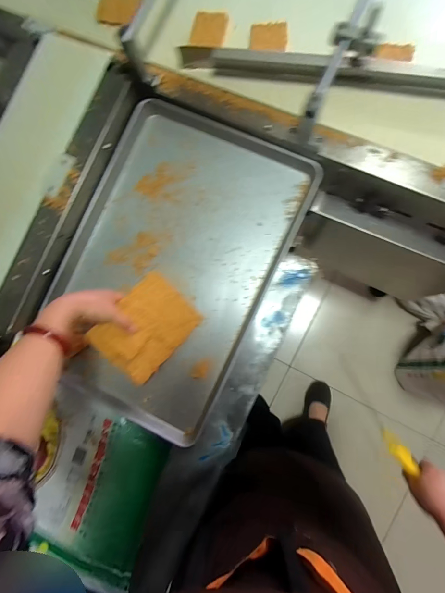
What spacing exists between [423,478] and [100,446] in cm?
59.2

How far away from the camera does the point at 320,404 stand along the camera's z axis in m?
1.091

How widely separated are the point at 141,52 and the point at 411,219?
609 millimetres

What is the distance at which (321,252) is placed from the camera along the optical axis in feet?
3.727

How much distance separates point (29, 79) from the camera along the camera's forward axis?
603 millimetres

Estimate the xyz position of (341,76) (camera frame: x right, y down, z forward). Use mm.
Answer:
(205, -378, 503)

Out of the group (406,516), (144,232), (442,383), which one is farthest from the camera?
(406,516)

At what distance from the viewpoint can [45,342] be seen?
40.1cm

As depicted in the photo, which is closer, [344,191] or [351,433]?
[344,191]

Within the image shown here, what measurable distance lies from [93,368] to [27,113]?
550 millimetres

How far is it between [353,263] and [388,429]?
65.1 cm

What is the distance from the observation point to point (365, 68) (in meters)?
0.489

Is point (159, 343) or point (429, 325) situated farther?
point (429, 325)

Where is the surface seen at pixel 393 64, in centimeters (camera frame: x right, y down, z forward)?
(28.1, -38.2, 48.2)

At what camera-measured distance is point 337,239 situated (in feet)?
3.640

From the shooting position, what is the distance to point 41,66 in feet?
1.948

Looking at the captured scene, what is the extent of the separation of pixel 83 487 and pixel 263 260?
1.867 ft

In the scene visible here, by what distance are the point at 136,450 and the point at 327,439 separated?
0.693 metres

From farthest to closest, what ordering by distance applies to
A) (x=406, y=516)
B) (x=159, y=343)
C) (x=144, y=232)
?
(x=406, y=516)
(x=144, y=232)
(x=159, y=343)

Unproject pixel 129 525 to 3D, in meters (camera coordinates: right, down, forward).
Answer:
(-0.178, 0.436, 0.556)

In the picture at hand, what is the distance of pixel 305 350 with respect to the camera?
118.7cm

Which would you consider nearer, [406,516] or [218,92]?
[218,92]

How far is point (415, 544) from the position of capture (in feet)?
3.304
